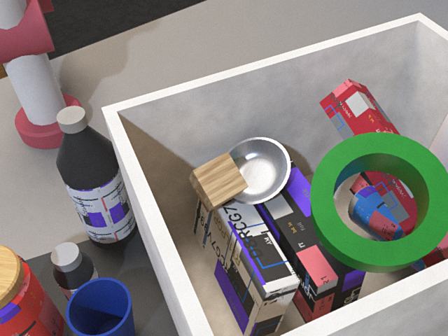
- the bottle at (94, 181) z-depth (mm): 530
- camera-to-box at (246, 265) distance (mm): 489
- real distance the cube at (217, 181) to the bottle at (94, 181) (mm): 145
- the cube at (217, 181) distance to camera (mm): 487
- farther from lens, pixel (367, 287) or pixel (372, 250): pixel (367, 287)
